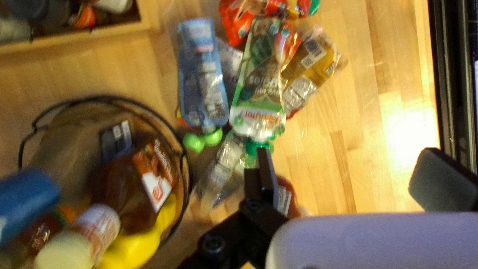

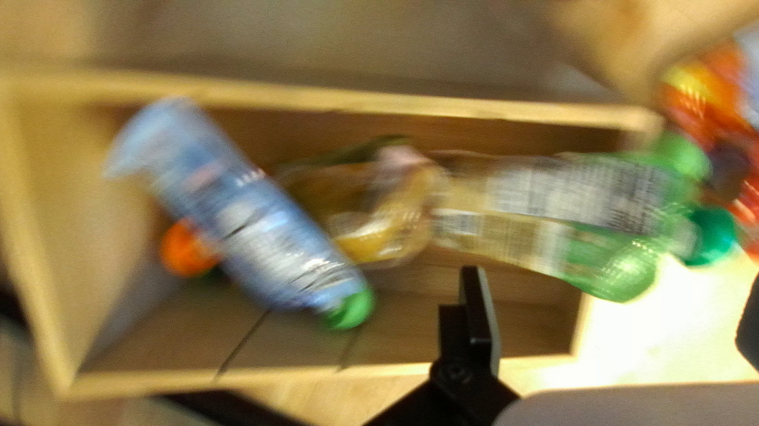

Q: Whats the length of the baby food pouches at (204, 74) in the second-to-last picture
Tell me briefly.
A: Approximately 15.6 cm.
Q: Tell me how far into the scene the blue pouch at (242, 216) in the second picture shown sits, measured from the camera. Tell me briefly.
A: I'd estimate 21.7 cm.
